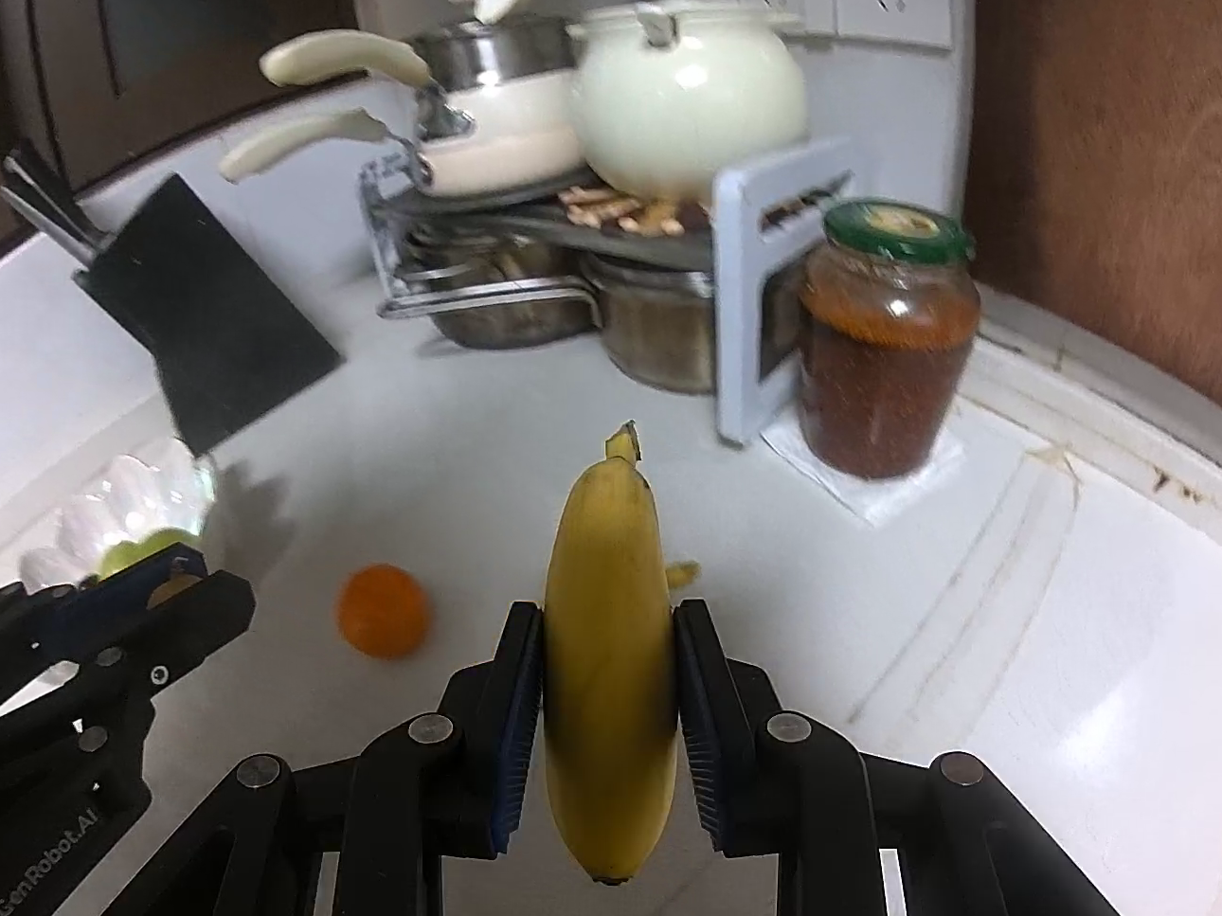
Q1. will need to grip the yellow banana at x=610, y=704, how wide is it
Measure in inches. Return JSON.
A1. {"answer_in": 0.9}

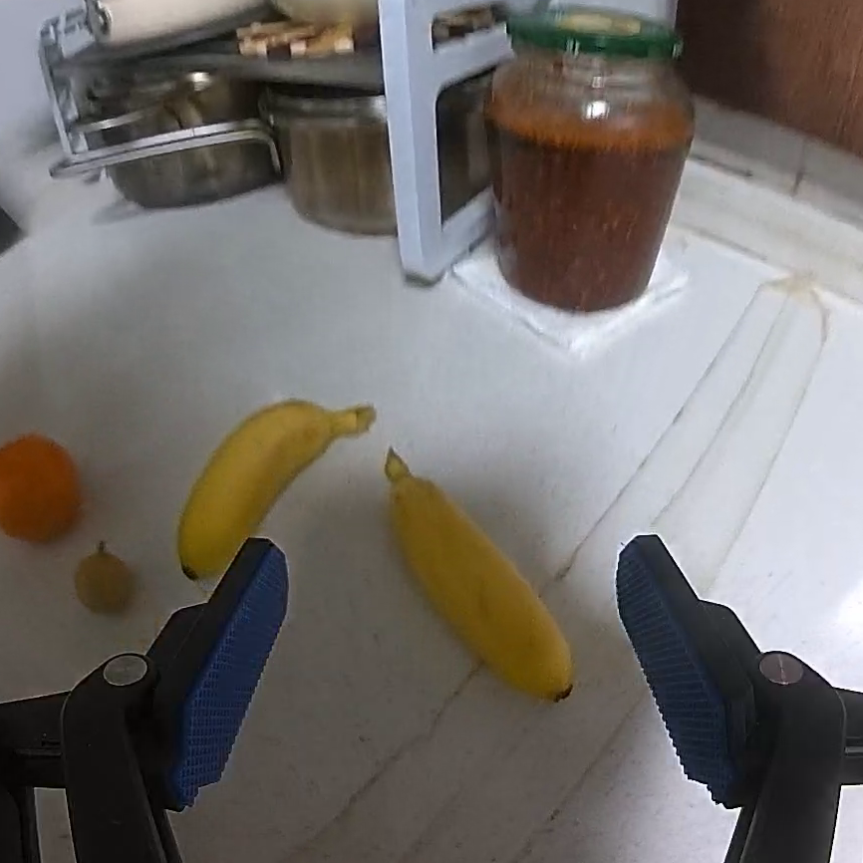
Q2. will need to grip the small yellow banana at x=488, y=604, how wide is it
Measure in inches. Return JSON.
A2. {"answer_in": 1.1}

